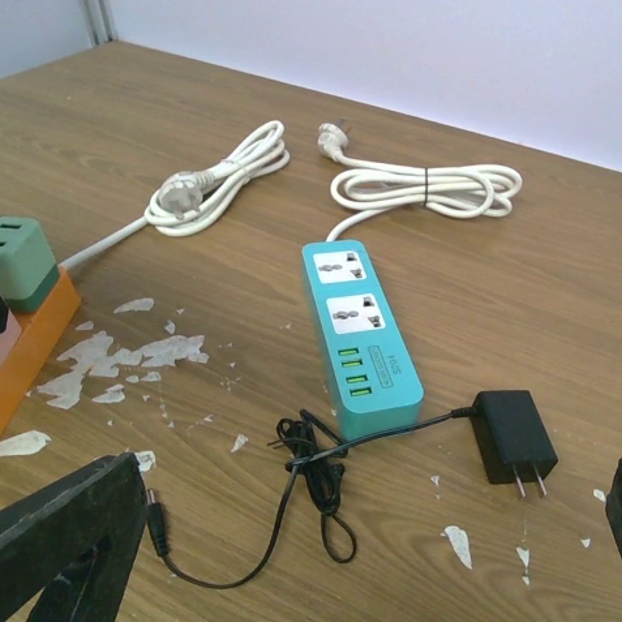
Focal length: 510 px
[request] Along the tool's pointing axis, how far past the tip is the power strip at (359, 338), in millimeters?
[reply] 213 millimeters
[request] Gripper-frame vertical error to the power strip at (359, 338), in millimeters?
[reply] 88 millimeters down
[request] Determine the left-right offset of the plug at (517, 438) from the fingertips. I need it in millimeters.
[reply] 79 millimeters to the right
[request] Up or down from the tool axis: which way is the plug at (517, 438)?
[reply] down
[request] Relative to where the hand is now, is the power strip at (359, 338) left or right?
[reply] left
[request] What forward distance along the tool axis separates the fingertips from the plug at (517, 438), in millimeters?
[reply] 154 millimeters
